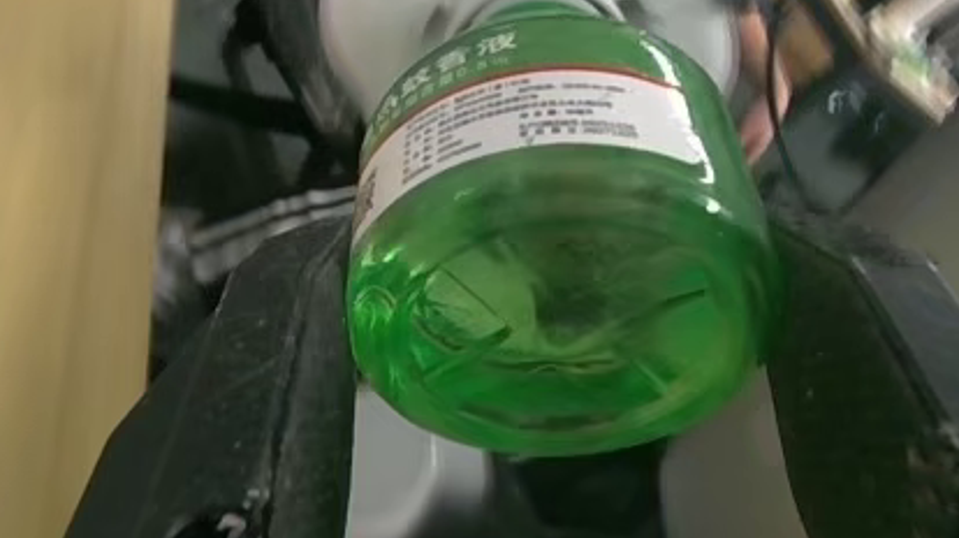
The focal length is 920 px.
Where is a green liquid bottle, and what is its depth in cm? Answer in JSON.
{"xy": [561, 279], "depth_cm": 8.5}
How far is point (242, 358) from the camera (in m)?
0.069
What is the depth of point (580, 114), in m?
0.084
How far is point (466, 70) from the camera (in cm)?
9.3
